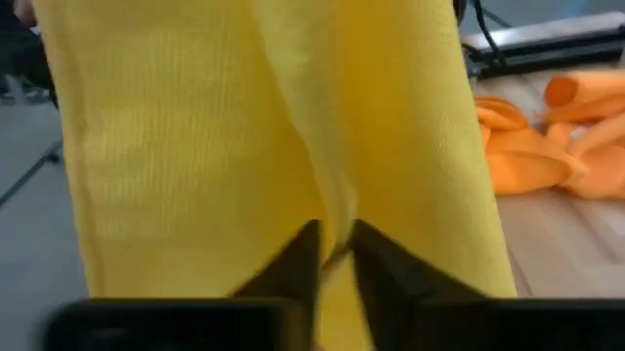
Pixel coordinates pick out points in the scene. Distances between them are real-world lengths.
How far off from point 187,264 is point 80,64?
77 millimetres

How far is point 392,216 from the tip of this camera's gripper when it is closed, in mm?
22

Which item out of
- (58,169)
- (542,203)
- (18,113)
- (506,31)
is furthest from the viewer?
(18,113)

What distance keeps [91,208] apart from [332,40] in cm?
10.1

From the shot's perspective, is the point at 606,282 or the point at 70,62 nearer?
the point at 70,62

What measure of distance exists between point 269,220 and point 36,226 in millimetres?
2130

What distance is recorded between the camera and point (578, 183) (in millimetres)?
304

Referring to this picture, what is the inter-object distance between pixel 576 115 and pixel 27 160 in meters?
2.94

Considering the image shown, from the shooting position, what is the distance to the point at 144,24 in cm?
10.5

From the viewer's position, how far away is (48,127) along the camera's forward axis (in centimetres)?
255.9

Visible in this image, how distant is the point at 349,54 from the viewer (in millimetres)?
113

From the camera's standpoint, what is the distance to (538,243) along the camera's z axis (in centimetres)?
28.7

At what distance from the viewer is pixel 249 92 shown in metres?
0.11

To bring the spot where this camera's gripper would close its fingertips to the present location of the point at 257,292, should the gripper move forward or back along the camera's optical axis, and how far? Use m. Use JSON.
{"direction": "back", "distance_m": 0.049}

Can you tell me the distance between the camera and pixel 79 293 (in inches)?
51.11

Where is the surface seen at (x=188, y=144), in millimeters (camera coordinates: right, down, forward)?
(-43, -11, 112)

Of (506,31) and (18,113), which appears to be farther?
(18,113)

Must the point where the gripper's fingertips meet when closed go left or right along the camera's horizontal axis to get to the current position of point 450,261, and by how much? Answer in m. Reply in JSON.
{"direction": "right", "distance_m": 0.040}

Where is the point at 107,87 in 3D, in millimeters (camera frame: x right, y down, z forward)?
(-69, -31, 107)

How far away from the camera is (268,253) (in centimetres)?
12.1

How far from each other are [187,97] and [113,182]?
0.04 m

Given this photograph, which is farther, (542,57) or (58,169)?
(58,169)

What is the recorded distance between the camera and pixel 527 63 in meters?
0.50

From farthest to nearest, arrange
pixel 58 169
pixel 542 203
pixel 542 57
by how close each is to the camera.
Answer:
1. pixel 58 169
2. pixel 542 57
3. pixel 542 203

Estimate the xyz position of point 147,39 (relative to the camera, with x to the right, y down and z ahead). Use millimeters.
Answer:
(-55, -47, 106)

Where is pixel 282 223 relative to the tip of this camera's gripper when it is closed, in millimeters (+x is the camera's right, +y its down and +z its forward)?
(-21, -1, 12)
